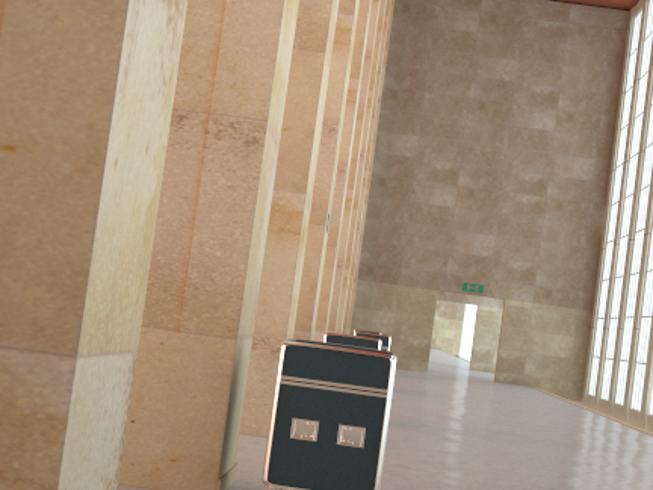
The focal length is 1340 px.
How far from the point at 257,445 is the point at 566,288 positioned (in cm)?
4335

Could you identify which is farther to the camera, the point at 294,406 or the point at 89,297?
the point at 294,406

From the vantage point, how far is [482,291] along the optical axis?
195 ft

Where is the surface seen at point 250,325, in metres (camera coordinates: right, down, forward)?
(-0.77, 0.82, 13.52)

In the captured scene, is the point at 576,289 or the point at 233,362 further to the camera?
the point at 576,289

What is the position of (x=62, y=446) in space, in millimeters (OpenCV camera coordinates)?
(-1156, 885, 5897)

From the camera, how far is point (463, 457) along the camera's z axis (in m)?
19.9

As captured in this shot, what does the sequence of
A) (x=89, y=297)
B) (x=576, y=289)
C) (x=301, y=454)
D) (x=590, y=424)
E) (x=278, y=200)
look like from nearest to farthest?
(x=89, y=297) < (x=301, y=454) < (x=278, y=200) < (x=590, y=424) < (x=576, y=289)

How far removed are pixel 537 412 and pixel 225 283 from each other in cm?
2566

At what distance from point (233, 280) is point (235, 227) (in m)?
0.50

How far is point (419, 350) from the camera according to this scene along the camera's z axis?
5955 cm

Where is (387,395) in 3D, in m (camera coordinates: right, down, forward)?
(0.55, 1.34, 11.95)

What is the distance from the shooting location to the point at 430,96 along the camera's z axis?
60.2 meters

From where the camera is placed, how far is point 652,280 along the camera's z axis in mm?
47637

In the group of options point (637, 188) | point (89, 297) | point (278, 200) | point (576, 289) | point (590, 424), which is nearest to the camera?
point (89, 297)

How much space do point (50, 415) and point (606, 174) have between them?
5564 centimetres

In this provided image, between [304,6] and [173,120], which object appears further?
[304,6]

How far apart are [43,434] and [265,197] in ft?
24.8

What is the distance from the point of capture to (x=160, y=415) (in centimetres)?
1248

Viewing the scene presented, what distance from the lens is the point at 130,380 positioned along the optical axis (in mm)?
7289

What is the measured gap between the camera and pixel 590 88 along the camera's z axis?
59.9 m

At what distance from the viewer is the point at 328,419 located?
39.3 feet

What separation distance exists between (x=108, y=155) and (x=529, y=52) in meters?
55.7
